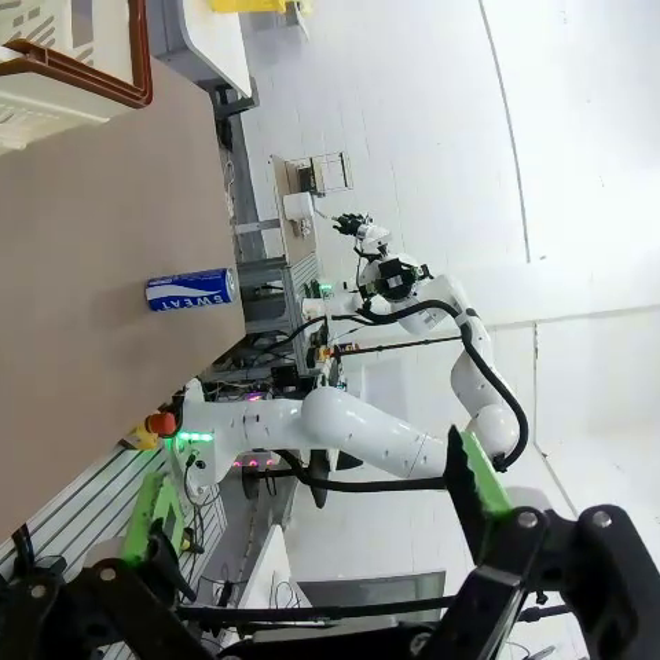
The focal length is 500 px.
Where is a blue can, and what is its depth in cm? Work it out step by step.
Pixel: (205, 288)
Opposite edges: (146, 296), (234, 284)
Size in the image = sqrt((234 - 146)**2 + (296 - 284)**2) = 89 px
Real size ~ 13.4 cm
Distance from the camera = focal length * real size / size in the image = 500 * 13.4 / 89 = 75.3 cm
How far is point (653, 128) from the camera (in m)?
3.108
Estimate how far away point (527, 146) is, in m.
3.566
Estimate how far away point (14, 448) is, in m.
0.424
